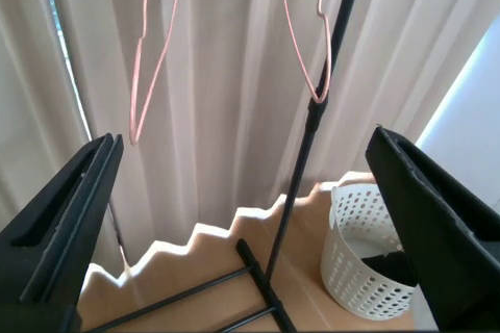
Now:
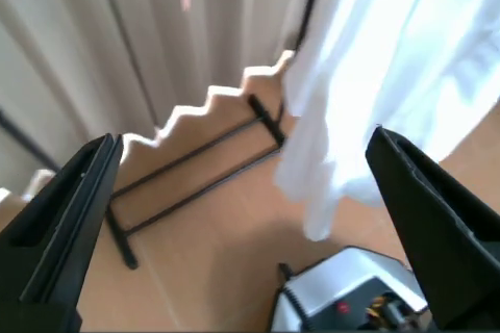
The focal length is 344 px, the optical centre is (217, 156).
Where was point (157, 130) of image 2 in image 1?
[127, 266]
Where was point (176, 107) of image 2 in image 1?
[155, 242]
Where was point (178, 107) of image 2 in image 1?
[157, 243]
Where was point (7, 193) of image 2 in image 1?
out of view
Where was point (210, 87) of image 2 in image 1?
[196, 225]
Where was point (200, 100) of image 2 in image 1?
[182, 240]
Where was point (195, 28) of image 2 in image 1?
[182, 164]
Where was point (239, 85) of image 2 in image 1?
[228, 227]
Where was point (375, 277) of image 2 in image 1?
out of view
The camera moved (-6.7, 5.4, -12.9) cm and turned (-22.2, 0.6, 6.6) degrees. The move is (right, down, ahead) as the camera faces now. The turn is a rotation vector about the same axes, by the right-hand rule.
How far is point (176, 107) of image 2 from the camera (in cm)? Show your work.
In image 1: (155, 242)
Lens distortion: small
Corrected for the turn = (155, 242) rotated by (22.2, -0.6, -6.6) degrees = (155, 114)
Shift in x = 155 - 176 = -21 px
Pixels from centre = 155 - 217 = -62 px
Depth = (focal length * move right - pixels from centre * move ahead) / shift = (344 * (-6.7) - (-62) * (-12.9)) / (-21) = (-2304.8 - 799.8) / (-21) = -3104.6 / (-21) = 147.8 cm
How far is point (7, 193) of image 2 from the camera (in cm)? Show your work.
In image 1: out of view, so can't triangulate
Estimated depth ≈ 130.4 cm
